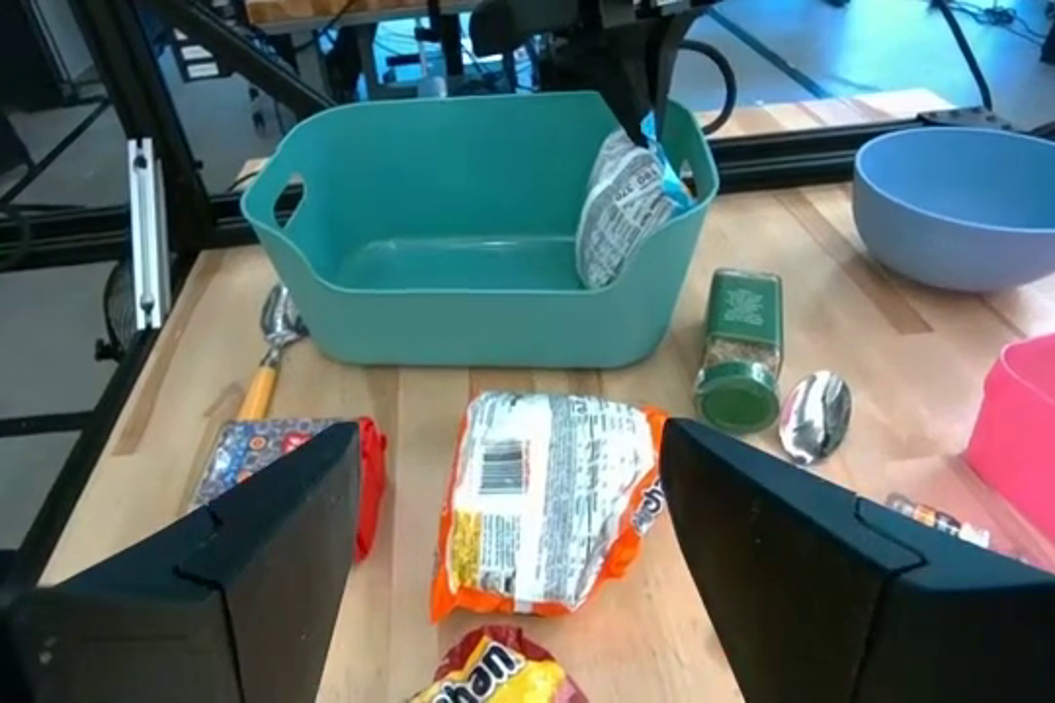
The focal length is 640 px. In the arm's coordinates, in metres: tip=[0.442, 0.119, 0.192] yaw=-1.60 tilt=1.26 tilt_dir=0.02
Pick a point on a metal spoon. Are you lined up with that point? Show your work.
Metal spoon: pixel (813, 426)
Spot straight below the gripper: below the image
Error right in the image ≈ 0.150 m
Error up in the image ≈ 0.165 m
Image right, in the arm's axes = (cos(yaw), sin(yaw)) = (cos(-1.60), sin(-1.60)) = (-0.029, -1.000)
Image up, in the arm's axes = (-sin(yaw), cos(yaw)) = (1.000, -0.029)
Move = error right × image right + error up × image up = 0.150 × (-0.029, -1.000) + 0.165 × (1.000, -0.029) = (0.161, -0.155) m
Target = tip + move = (0.442, 0.119) + (0.161, -0.155) = (0.603, -0.036) m
Length of the move = √(0.161² + (-0.155)²) = 0.223 m
Lined up (within 0.02 m)? 0.223 ≥ 0.02, so no
